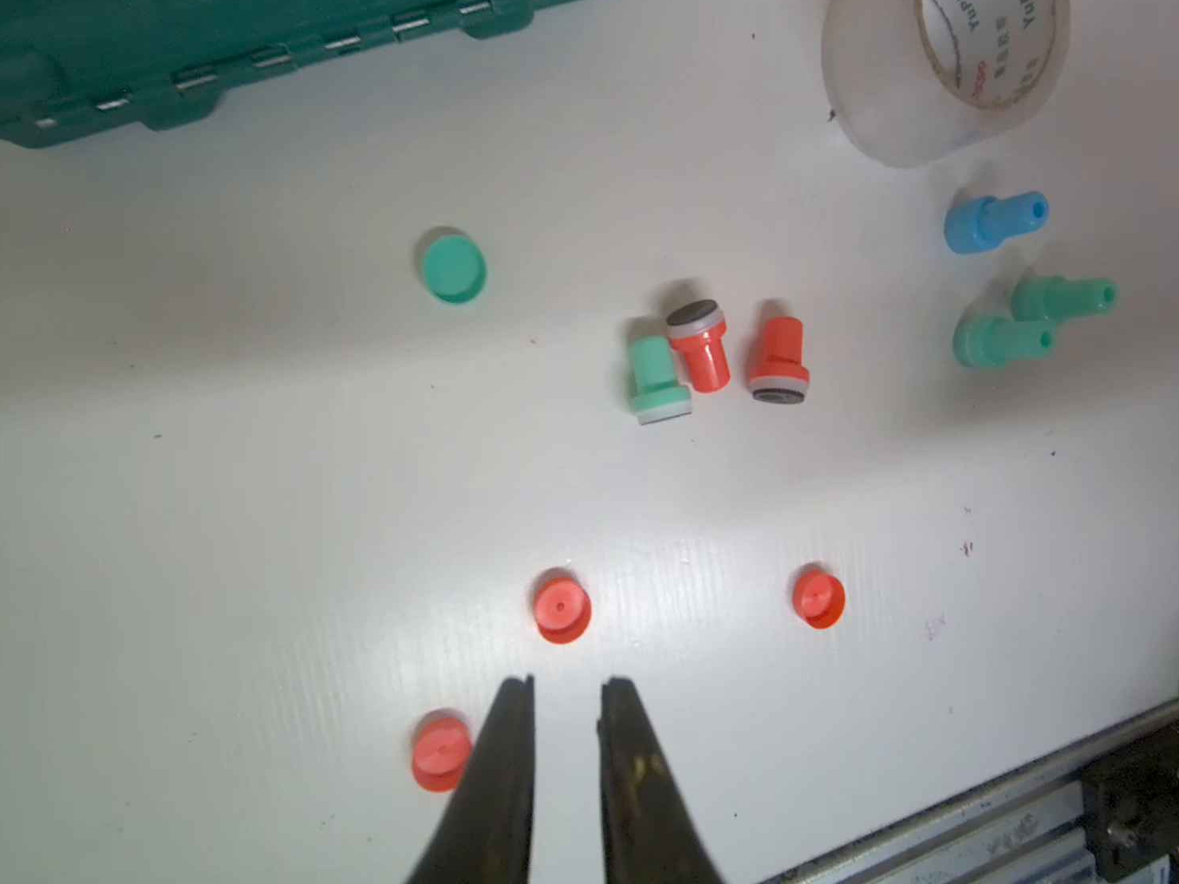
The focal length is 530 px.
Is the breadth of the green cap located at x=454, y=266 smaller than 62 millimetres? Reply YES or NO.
YES
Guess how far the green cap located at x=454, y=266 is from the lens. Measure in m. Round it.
0.22 metres
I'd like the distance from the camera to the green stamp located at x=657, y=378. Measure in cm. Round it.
23 centimetres
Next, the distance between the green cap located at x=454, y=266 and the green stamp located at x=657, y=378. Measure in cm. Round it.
10 centimetres
